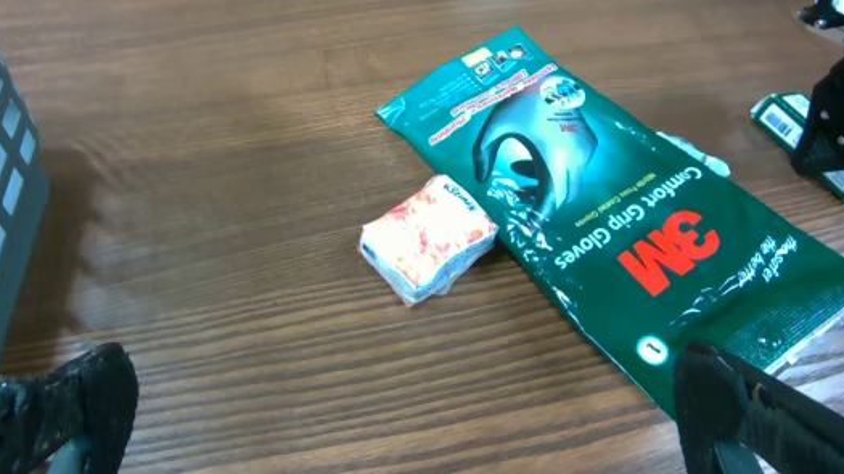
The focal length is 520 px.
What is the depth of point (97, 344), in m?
0.287
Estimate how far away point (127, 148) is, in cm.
37.2
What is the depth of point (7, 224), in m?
0.276
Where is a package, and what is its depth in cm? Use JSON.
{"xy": [667, 262], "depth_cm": 32.1}
